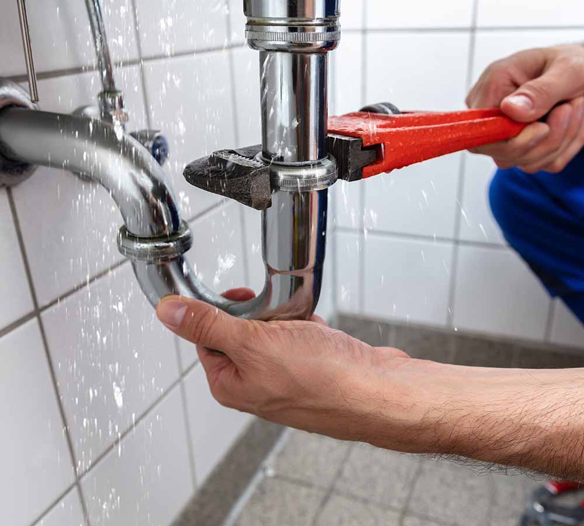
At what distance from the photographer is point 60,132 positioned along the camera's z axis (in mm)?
329

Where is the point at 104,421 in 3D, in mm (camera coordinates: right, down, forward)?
(-162, 137, 501)

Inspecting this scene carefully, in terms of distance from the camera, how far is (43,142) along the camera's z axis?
0.33 m

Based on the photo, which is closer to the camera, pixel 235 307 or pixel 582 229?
pixel 235 307

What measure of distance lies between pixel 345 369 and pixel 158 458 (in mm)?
284

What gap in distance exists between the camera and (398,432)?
40 cm

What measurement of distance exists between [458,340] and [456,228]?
195mm

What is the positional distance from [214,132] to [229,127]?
0.08 ft

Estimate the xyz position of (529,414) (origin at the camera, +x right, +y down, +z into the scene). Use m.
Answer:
(0.16, 0.10, 0.39)

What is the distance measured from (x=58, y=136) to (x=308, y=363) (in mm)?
210

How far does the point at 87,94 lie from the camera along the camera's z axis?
0.41 meters

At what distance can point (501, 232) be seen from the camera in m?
0.83

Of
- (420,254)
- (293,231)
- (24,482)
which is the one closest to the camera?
(293,231)

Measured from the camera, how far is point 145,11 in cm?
45

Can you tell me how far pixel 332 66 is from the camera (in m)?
0.86

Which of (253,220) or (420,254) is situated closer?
(253,220)

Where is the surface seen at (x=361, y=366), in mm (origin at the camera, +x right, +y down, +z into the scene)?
(50, 74, 410)

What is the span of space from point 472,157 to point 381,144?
548mm

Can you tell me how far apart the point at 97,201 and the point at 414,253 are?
60 centimetres

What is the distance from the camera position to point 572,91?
0.57 meters

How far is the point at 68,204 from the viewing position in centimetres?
41

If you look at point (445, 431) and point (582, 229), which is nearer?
point (445, 431)

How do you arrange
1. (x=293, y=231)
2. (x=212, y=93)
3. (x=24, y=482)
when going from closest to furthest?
(x=293, y=231) < (x=24, y=482) < (x=212, y=93)
